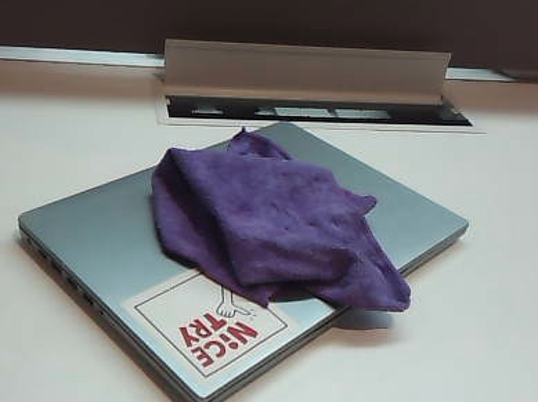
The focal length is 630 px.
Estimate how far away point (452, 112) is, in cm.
80.2
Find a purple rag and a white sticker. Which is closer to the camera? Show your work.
Purple rag: at (264, 220), depth ~ 48.6 cm
White sticker: at (213, 325), depth ~ 42.6 cm
Depths: 42.6 < 48.6
Answer: white sticker
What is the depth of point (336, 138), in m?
0.713
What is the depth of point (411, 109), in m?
0.799
